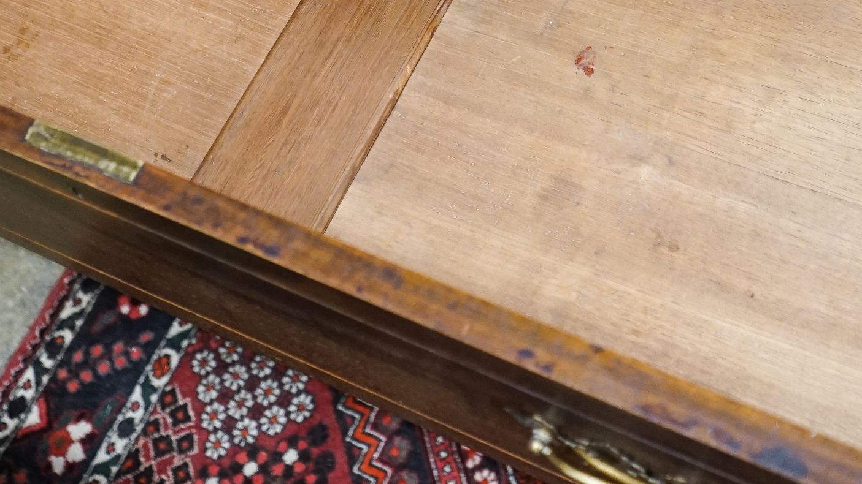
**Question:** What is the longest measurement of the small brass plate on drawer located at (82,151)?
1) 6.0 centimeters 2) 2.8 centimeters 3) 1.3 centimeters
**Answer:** 1

